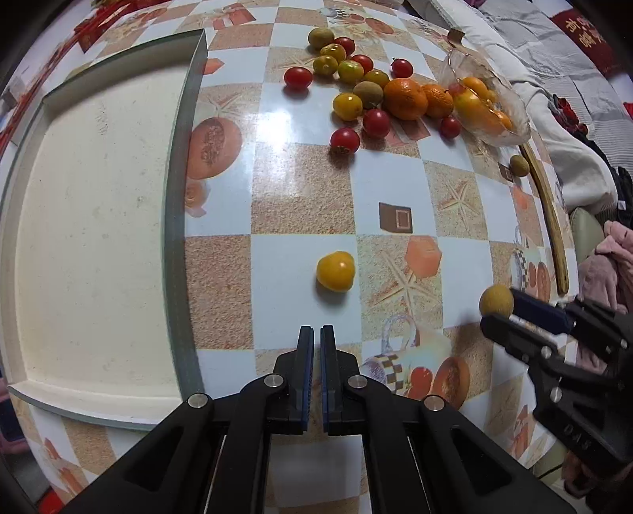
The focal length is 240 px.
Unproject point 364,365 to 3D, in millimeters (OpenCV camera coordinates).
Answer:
(29, 60, 143)

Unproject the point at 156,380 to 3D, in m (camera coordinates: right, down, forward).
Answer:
(-0.101, 0.068, 0.115)

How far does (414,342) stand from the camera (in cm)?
15.2

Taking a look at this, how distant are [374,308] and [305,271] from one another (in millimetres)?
49

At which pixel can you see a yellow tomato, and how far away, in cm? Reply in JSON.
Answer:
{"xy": [336, 271], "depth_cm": 12.9}

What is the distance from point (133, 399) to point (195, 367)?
0.183 feet

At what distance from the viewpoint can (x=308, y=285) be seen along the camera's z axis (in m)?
0.143

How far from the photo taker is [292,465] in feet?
0.412

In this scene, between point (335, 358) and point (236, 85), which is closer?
point (335, 358)

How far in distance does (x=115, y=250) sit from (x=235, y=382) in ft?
0.374

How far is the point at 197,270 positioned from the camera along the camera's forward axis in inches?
5.17

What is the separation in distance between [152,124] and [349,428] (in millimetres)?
222

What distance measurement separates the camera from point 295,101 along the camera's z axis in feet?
0.517

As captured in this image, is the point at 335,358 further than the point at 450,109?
No

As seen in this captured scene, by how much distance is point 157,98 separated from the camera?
0.431 feet

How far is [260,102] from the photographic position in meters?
0.152

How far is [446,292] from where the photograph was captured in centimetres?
16.1

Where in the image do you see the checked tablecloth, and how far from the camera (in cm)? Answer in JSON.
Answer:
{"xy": [301, 210], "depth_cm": 14.7}

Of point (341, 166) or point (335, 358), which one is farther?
point (341, 166)

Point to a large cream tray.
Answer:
[88,221]
